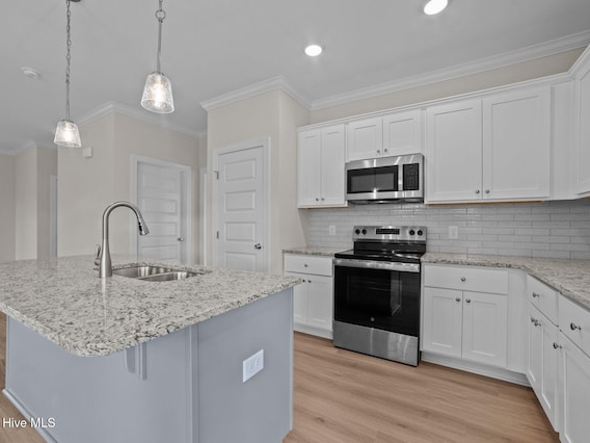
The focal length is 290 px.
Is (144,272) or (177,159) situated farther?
(177,159)

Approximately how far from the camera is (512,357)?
82.1 inches

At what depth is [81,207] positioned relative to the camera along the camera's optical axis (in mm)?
4025

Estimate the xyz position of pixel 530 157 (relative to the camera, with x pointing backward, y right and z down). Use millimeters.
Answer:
(-2270, 1842, -500)

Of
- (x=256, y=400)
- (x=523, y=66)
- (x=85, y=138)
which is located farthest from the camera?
(x=85, y=138)

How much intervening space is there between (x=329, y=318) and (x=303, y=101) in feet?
8.15

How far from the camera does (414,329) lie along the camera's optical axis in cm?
238

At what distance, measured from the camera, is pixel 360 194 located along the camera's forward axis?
2.90m

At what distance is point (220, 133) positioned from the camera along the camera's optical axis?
348cm

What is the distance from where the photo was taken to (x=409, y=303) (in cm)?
238

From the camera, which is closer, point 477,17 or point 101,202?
point 477,17

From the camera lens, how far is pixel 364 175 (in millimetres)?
2902

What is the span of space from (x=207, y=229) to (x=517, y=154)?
324 centimetres

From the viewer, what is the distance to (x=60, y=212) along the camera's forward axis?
14.5ft

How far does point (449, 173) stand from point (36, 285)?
2.91m

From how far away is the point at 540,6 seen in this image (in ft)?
6.56

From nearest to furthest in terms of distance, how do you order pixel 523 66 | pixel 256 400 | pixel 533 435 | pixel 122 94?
pixel 256 400 → pixel 533 435 → pixel 523 66 → pixel 122 94

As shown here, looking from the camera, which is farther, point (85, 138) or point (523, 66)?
point (85, 138)

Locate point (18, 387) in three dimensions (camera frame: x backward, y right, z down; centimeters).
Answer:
(-178, -172, 103)

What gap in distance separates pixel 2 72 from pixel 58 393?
3.26 meters

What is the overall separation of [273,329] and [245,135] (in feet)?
8.08

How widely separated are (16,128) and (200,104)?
3.36 metres

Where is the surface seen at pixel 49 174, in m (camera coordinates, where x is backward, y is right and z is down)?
(-5.44, -4.67, -0.90)
